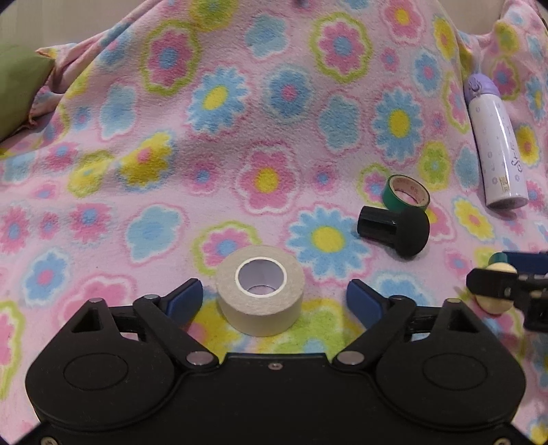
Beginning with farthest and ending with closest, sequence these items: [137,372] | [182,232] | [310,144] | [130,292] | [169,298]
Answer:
[310,144]
[182,232]
[130,292]
[169,298]
[137,372]

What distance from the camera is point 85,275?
140mm

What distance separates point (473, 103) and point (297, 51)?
0.814ft

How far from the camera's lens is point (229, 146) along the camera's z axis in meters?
0.219

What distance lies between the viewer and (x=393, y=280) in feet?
0.526

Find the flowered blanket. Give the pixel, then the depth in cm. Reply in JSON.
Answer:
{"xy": [239, 119], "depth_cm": 21.3}

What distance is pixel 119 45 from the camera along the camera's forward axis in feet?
0.600

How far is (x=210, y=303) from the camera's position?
141mm

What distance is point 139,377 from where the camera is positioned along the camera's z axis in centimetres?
4.7

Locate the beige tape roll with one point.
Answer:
(260, 294)

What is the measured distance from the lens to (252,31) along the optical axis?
0.202 m

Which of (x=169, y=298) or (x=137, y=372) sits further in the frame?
(x=169, y=298)

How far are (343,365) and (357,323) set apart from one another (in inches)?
3.47

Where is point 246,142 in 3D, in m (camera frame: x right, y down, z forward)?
(-0.027, -0.072, 0.221)

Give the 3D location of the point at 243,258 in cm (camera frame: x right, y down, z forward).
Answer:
(-1.8, 2.0, 14.0)

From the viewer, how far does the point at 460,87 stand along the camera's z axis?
240mm

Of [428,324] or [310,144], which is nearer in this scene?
[428,324]

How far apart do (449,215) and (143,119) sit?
331 millimetres

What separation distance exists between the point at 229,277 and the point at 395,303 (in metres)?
0.082
